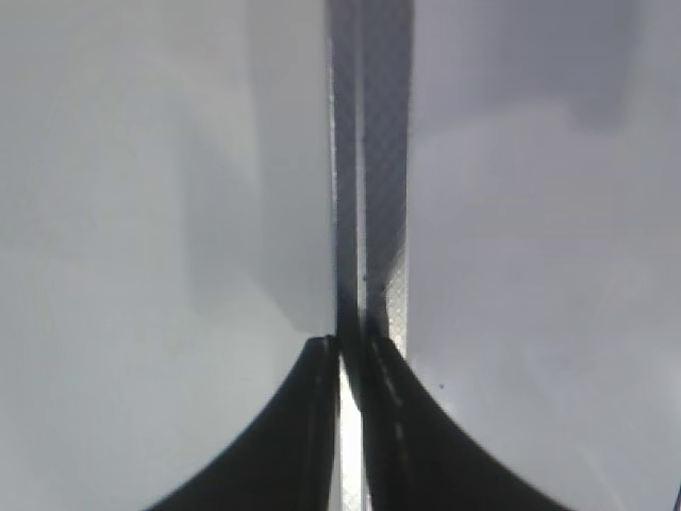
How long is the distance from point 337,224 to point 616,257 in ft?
0.224

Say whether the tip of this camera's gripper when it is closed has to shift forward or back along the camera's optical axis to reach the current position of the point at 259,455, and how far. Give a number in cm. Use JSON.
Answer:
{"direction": "back", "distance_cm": 4.8}

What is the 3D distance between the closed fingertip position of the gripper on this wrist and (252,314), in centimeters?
2.9

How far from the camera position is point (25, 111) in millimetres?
112

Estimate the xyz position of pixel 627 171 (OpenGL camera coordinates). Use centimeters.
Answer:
(6.5, 1.5, -12.0)

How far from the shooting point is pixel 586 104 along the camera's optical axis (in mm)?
115

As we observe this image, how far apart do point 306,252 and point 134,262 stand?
0.041 metres

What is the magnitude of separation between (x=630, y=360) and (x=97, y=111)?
5.59 inches

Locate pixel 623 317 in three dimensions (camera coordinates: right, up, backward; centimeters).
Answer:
(7.1, -2.0, -13.3)

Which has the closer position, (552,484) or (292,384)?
(292,384)

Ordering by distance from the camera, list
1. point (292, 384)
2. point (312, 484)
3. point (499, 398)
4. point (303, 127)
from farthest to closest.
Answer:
point (499, 398)
point (303, 127)
point (292, 384)
point (312, 484)

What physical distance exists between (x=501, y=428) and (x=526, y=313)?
35mm

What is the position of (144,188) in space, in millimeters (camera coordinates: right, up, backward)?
(-44, 11, -119)

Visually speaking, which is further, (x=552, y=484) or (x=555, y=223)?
(x=552, y=484)

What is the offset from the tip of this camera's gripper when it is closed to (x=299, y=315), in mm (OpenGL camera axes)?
(-12, 12, -9)

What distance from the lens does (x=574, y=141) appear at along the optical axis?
4.63 inches

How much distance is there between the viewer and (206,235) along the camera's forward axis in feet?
0.403

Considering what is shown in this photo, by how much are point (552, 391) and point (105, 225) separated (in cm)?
12.0

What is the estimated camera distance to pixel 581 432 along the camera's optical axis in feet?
0.476

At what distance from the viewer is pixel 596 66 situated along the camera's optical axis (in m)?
0.112

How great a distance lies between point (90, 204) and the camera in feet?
0.392

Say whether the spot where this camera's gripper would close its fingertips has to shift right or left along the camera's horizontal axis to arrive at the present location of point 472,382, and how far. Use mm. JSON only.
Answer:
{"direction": "right", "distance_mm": 32}

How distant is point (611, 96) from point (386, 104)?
4.9 cm

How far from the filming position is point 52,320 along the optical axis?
12.9 cm

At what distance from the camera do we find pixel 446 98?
113mm

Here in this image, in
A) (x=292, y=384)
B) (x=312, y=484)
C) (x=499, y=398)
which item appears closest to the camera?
(x=312, y=484)

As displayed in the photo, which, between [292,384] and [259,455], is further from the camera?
[292,384]
